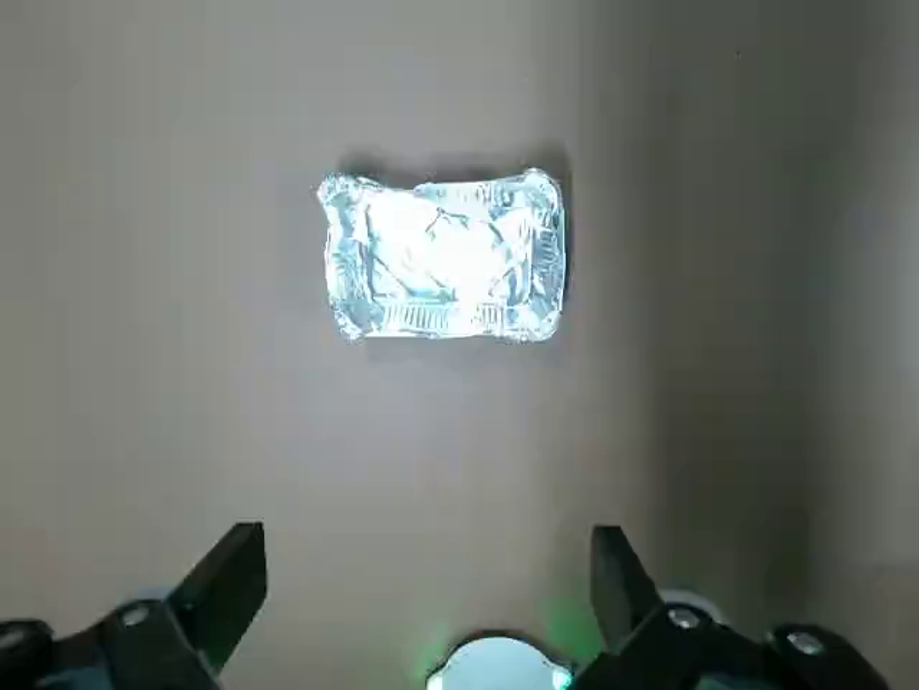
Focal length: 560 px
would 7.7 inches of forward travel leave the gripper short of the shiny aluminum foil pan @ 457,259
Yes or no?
yes
